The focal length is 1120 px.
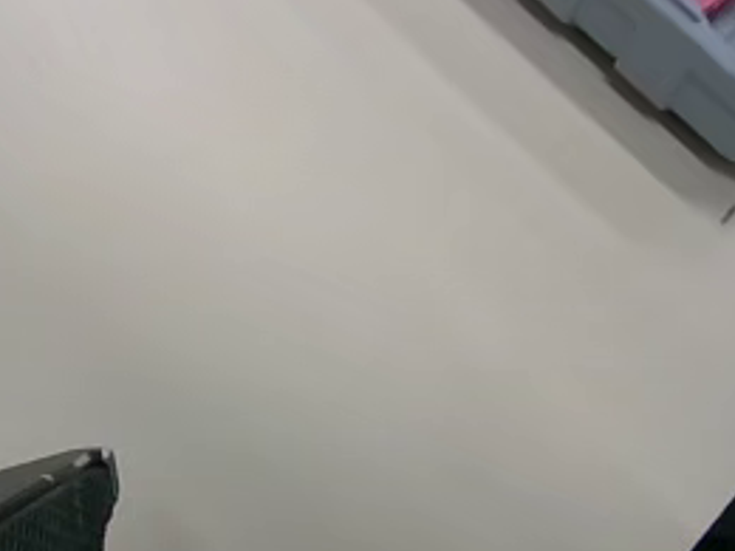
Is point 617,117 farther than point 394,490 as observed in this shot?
Yes

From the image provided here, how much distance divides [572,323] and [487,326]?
1.6 centimetres

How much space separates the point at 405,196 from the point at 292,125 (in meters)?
0.023

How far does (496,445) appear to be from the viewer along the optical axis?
0.172m

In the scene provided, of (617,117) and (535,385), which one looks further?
(617,117)

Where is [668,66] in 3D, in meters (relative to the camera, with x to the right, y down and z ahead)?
(0.055, -0.038, 0.210)

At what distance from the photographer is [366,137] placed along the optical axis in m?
0.199

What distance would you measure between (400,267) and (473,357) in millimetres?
19

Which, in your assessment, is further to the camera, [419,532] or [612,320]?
[612,320]

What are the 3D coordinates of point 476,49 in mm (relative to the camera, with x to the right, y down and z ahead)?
(20, -43, 218)

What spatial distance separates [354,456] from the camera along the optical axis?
0.539ft

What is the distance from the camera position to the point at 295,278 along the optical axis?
179mm

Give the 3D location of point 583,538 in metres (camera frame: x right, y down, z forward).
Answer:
(0.033, 0.040, 0.167)

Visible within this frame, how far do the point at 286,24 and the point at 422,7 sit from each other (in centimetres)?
2.9

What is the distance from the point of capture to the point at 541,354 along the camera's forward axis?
0.184 meters

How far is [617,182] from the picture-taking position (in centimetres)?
21.0

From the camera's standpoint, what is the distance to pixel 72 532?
9.1 centimetres

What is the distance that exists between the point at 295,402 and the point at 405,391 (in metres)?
0.018

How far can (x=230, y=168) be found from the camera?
187 mm

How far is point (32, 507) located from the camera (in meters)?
0.082

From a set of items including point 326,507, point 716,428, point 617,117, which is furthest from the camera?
point 617,117

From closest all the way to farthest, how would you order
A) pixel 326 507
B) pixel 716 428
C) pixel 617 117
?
pixel 326 507 < pixel 716 428 < pixel 617 117

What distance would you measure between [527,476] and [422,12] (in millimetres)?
96
